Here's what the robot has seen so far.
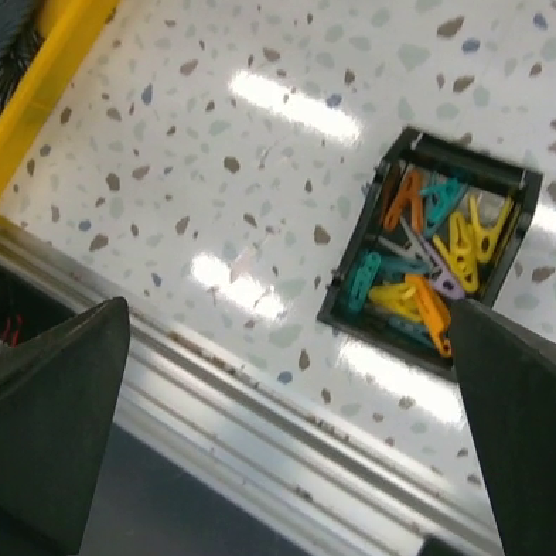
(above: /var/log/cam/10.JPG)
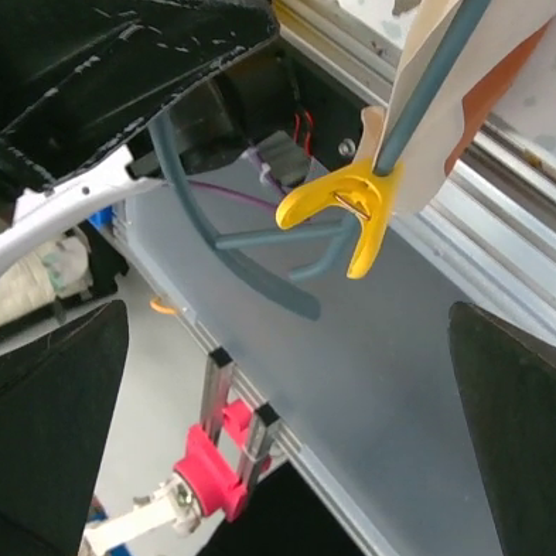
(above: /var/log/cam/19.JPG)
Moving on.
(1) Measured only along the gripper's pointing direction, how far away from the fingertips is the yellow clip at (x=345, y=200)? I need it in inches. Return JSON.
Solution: {"answer_in": 1.9}
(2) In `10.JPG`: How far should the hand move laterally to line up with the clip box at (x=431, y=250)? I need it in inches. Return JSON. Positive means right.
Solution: {"right_in": 4.8}
